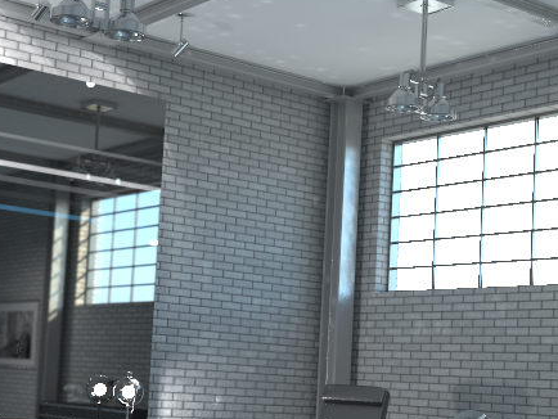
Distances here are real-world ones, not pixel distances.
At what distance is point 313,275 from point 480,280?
1699 mm

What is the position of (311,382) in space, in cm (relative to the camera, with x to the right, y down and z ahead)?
(32, 168, 1108)

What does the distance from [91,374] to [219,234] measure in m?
1.92

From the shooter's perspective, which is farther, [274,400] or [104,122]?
[274,400]

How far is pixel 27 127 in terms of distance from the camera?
30.0 ft

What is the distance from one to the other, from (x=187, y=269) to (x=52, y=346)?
162cm

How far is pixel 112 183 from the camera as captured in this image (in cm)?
963

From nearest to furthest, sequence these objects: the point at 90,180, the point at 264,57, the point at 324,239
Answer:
1. the point at 90,180
2. the point at 264,57
3. the point at 324,239

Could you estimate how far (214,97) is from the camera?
34.8 feet

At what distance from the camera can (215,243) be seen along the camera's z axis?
34.4ft

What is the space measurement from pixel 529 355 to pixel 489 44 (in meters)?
2.61

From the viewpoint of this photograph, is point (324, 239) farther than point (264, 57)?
Yes

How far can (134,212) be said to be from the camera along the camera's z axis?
9.74 meters

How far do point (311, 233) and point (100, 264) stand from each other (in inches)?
99.8

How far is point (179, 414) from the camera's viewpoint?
1004 centimetres

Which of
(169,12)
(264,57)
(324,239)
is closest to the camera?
(169,12)

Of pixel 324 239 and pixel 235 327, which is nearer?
pixel 235 327

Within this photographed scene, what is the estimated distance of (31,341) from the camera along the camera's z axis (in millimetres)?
8989

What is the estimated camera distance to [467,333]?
10.1 metres

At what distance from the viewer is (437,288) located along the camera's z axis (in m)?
10.7

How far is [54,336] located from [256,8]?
308 cm

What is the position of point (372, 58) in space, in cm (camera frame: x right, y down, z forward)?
(82, -133, 1037)

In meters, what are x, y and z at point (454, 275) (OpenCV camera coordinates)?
(1.59, 0.61, 10.57)
